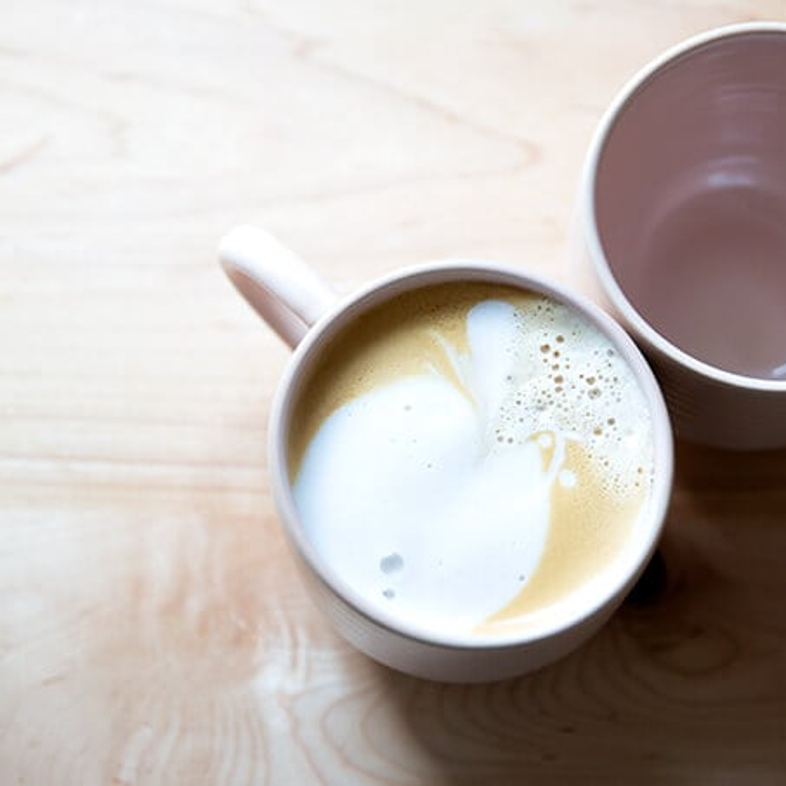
width across the mug rim at pixel x=469, y=276 (inches):
3.3
